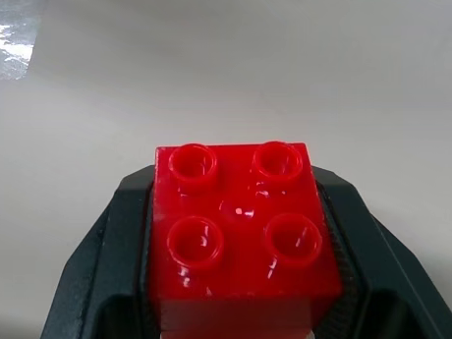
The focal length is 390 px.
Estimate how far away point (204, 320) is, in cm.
6.8
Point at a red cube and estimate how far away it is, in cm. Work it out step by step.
Pixel: (244, 273)
Edges: (150, 248), (330, 243)
Size in the image = √((330 - 150)² + (248 - 243)²) = 180 px
True size ≈ 3.1 cm
Depth = focal length · true size / size in the image = 390 · 3.1 / 180 = 6.7 cm
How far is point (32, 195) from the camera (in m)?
0.12
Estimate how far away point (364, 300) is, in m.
0.06
